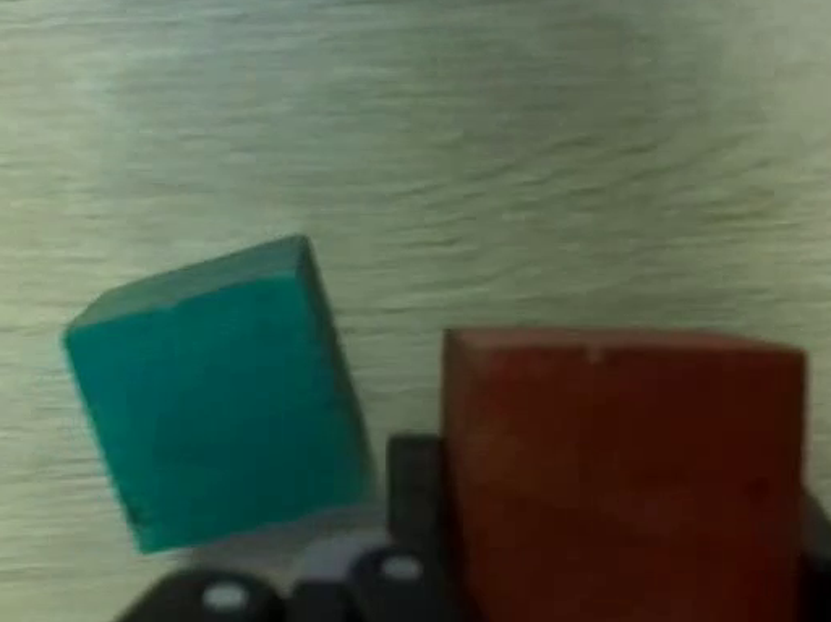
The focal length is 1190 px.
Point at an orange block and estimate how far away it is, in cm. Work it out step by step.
Position in the image: (617, 431)
Edge pixels: (452, 494), (800, 506)
Span in pixels = √((800 - 452)² + (506 - 494)²) = 348 px
Physical span ≈ 4.0 cm
Depth = focal length · physical span / span in pixels = 1190 · 4.0 / 348 = 13.7 cm
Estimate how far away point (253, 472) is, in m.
0.244
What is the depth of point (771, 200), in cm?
28.0
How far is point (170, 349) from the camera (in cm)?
23.6
